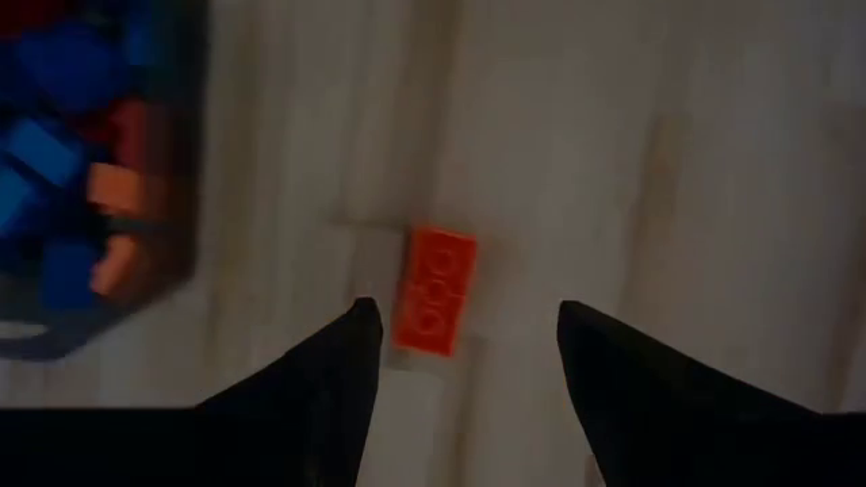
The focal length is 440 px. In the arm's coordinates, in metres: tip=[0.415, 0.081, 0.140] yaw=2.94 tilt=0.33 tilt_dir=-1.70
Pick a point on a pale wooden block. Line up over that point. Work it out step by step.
Pale wooden block: pixel (401, 437)
Spot straight below the gripper: (462, 281)
Offset right in the image ≈ -0.035 m
Offset up in the image ≈ -0.094 m
Image right, in the arm's axes = (cos(yaw), sin(yaw)) = (cos(2.94), sin(2.94)) = (-0.980, 0.200)
Image up, in the arm's axes = (-sin(yaw), cos(yaw)) = (-0.200, -0.980)
Move = offset right × image right + offset up × image up = -0.035 × (-0.980, 0.200) + (-0.094) × (-0.200, -0.980) = (0.053, 0.085) m
Target = tip + move = (0.415, 0.081) + (0.053, 0.085) = (0.468, 0.166) m
Length of the move = √(0.053² + 0.085²) = 0.100 m
Lined up before moving (within 0.02 m)? 0.100 ≥ 0.02, so no
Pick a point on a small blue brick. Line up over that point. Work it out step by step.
Small blue brick: pixel (71, 254)
Spot straight below the gripper: (462, 281)
Offset right in the image ≈ -0.189 m
Offset up in the image ≈ 0.015 m
Image right, in the arm's axes = (cos(yaw), sin(yaw)) = (cos(2.94), sin(2.94)) = (-0.980, 0.200)
Image up, in the arm's axes = (-sin(yaw), cos(yaw)) = (-0.200, -0.980)
Move = offset right × image right + offset up × image up = -0.189 × (-0.980, 0.200) + 0.015 × (-0.200, -0.980) = (0.182, -0.052) m
Target = tip + move = (0.415, 0.081) + (0.182, -0.052) = (0.597, 0.029) m
Length of the move = √(0.182² + (-0.052)²) = 0.189 m
Lined up before moving (within 0.02 m)? 0.189 ≥ 0.02, so no
